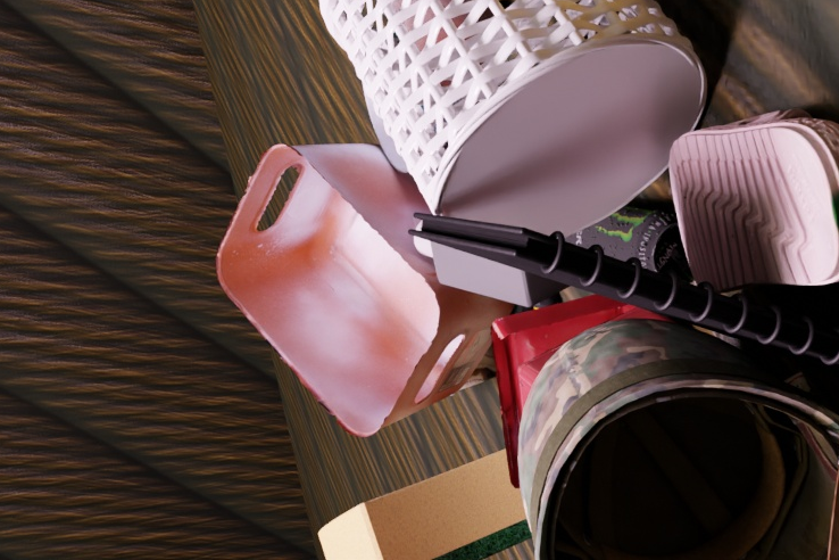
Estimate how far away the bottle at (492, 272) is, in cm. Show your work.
Endpoints: (414, 244), (563, 285)
Actual span ~ 13.0 cm
Apparent span = sqrt((563 - 414)**2 + (285 - 244)**2) = 155 px
Focal length ~ 1040 px
Distance from the camera = focal length * actual span / apparent span = 1040 * 13.0 / 155 = 87.2 cm
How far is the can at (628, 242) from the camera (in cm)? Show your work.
Endpoints: (567, 237), (690, 275)
Actual span ~ 9.0 cm
Apparent span = sqrt((690 - 567)**2 + (275 - 237)**2) = 129 px
Distance from the camera = focal length * actual span / apparent span = 1040 * 9.0 / 129 = 72.6 cm
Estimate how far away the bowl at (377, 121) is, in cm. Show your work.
Endpoints: (442, 34), (405, 173)
Actual span ~ 14.3 cm
Apparent span = sqrt((442 - 405)**2 + (173 - 34)**2) = 144 px
Distance from the camera = focal length * actual span / apparent span = 1040 * 14.3 / 144 = 103.3 cm
